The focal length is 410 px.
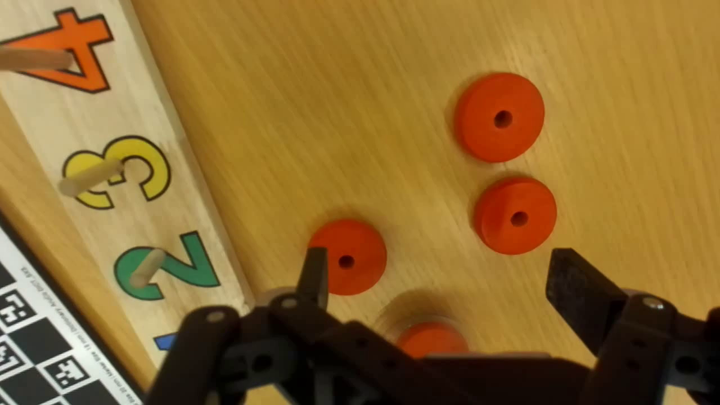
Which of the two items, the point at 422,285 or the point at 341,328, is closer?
the point at 341,328

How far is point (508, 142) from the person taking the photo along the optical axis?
0.557 ft

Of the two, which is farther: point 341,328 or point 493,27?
point 493,27

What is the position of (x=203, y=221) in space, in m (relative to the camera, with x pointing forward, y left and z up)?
(0.173, 0.067, -0.007)

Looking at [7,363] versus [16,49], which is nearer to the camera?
[16,49]

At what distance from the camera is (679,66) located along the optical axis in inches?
6.80

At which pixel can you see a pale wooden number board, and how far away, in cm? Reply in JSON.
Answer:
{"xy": [131, 116], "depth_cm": 15.5}

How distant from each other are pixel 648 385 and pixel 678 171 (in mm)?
152

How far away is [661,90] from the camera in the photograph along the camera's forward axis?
0.578ft

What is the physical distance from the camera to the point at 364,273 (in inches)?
7.32

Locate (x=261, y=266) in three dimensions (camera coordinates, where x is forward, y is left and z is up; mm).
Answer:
(192, 47, -29)

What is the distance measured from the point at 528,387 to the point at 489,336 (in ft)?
0.44

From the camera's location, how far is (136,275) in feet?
0.52

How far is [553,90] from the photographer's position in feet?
0.57

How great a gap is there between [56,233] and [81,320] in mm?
45

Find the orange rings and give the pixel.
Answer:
(485, 123)

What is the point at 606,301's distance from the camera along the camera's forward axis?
0.12 m

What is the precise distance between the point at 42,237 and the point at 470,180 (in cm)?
18.9

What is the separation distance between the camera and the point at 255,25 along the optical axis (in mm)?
156
